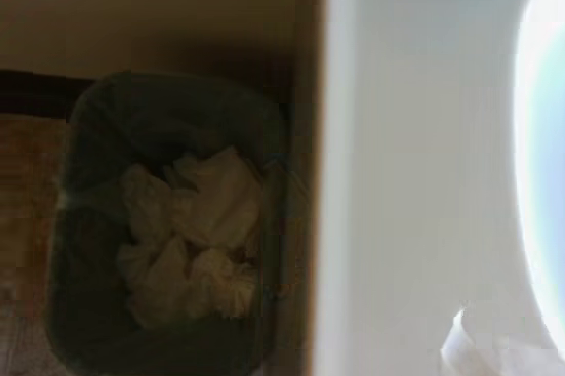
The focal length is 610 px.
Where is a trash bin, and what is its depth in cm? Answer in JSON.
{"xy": [145, 119], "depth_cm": 81.0}
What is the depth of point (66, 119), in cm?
109.5
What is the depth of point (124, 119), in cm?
79.5
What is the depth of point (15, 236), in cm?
105.7
